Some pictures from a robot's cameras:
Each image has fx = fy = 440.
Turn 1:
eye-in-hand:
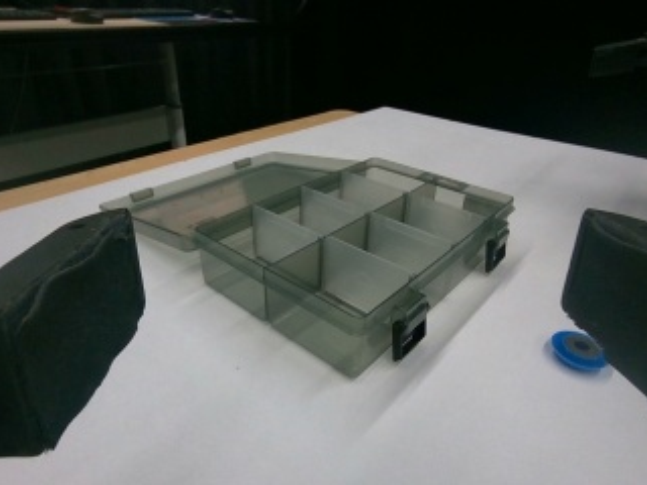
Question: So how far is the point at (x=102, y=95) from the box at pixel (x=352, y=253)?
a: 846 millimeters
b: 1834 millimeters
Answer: b

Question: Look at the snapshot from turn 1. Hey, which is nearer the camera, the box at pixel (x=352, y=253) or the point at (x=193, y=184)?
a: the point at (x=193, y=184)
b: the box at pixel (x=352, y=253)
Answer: b

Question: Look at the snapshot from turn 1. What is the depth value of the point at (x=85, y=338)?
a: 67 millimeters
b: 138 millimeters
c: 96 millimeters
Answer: a

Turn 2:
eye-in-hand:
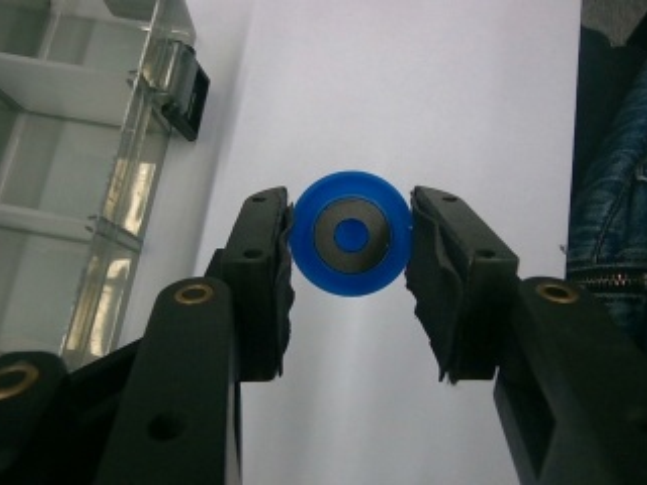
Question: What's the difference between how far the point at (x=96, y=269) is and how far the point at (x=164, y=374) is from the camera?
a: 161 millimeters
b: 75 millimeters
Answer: b

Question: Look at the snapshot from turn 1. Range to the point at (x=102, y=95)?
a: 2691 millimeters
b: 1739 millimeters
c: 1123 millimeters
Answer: b

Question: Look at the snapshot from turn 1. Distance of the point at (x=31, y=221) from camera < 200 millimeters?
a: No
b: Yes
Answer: a

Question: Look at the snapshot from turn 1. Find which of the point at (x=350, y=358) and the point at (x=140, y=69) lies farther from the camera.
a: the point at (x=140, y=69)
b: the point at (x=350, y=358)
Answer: a

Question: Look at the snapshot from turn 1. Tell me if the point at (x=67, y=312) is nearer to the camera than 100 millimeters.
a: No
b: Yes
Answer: b

